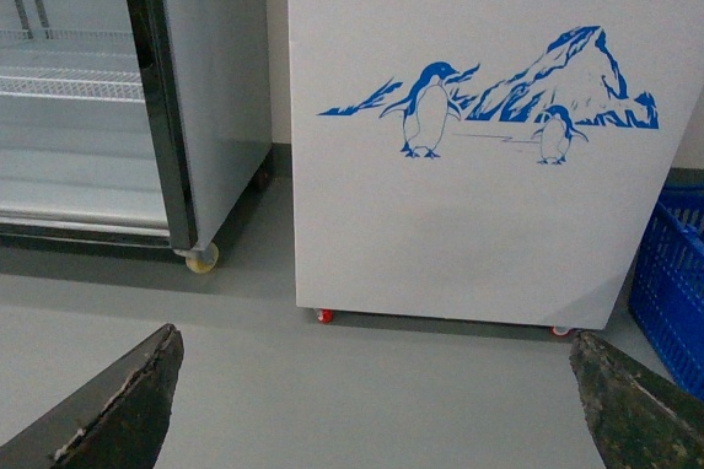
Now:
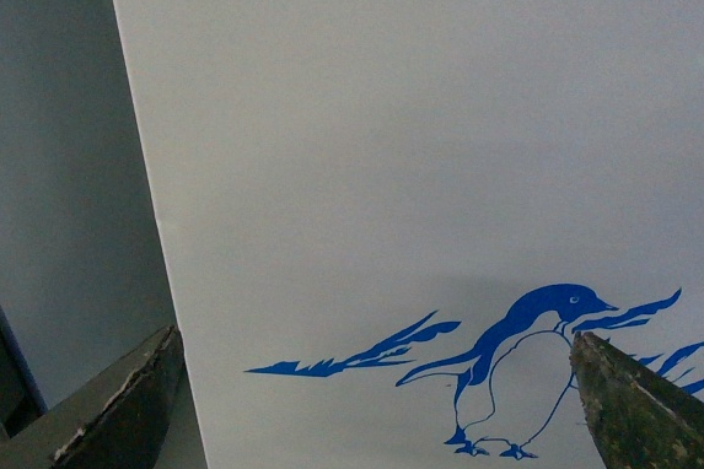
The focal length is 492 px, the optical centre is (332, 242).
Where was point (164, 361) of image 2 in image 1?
on the gripper
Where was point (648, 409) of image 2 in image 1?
on the gripper
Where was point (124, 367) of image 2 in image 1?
on the gripper
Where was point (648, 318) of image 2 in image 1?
moved
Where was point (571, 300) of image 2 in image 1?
moved
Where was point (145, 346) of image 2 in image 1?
on the gripper
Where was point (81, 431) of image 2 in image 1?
on the gripper
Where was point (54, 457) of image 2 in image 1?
on the gripper
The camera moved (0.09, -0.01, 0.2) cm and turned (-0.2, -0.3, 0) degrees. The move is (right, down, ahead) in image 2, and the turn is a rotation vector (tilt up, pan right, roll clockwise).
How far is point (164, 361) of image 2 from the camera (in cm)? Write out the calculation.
In image 1: it moves with the camera, so can't triangulate
Depth by eye ~ 9.0 cm
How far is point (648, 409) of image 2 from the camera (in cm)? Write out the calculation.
In image 1: it moves with the camera, so can't triangulate
Depth by eye ~ 7.8 cm
